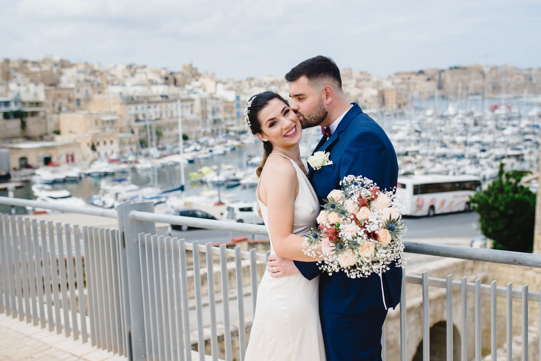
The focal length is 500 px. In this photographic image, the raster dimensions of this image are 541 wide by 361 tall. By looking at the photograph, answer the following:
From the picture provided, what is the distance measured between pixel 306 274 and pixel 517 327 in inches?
492

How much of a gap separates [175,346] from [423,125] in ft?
261

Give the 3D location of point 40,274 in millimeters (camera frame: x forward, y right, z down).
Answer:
(3381, -1560, 638)

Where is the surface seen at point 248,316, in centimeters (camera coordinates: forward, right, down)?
(1025, -45, 279)

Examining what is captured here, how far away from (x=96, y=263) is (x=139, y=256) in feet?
1.19

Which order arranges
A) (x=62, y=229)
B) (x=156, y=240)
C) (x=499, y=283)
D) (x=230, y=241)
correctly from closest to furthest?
(x=156, y=240) → (x=62, y=229) → (x=499, y=283) → (x=230, y=241)

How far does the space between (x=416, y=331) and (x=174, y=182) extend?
176 feet

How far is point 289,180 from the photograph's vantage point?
5.53 feet

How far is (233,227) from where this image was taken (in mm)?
2221

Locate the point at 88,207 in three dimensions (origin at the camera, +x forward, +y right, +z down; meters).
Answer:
(2.95, -1.08, 0.16)

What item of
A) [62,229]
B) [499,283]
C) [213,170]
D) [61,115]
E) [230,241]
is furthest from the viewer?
[61,115]

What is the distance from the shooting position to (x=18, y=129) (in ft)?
238

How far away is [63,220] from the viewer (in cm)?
3250

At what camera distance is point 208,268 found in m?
2.32

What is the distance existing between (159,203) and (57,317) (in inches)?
1874

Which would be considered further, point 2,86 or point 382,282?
point 2,86

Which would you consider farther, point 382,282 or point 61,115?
point 61,115

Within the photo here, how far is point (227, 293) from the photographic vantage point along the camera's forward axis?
229 cm

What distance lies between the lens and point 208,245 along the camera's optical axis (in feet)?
7.57

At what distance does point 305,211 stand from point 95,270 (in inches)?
68.0

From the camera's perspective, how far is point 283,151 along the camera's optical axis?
1.81 metres

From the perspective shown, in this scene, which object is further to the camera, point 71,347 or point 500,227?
point 500,227

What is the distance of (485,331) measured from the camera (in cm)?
1405
